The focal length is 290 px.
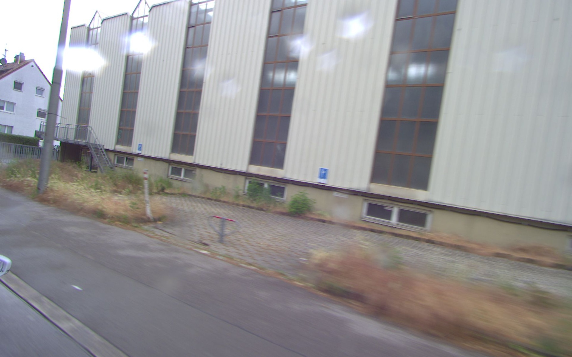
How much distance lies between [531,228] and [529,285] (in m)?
4.03

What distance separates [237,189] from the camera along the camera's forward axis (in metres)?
14.3

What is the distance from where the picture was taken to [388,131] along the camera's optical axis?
1083cm

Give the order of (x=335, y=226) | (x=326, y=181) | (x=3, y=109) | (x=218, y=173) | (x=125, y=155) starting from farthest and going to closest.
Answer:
1. (x=3, y=109)
2. (x=125, y=155)
3. (x=218, y=173)
4. (x=326, y=181)
5. (x=335, y=226)

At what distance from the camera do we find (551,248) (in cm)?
835

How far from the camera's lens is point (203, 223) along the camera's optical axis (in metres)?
7.88

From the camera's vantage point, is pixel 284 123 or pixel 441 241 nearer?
pixel 441 241

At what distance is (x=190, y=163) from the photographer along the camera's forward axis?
1596 cm

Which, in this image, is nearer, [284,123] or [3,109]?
[284,123]

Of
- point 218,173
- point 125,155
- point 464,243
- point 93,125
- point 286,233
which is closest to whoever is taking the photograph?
point 286,233

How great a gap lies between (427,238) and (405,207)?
5.13 feet

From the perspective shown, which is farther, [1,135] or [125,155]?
[1,135]

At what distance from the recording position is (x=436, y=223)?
990cm

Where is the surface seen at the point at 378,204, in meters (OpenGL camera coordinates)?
(3.44, -0.66, -11.04)

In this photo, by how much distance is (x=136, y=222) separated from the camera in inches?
265

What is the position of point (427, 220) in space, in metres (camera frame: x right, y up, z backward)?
(4.85, -1.12, -10.18)

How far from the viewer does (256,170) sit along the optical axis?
13761 mm

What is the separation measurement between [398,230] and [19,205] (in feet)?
36.2

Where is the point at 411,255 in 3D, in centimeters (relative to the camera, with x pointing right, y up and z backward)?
(300, -160, -708)

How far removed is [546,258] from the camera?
314 inches

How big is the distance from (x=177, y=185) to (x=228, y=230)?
9608 millimetres

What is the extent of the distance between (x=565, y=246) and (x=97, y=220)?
12.3 metres

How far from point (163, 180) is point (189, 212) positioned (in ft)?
28.6
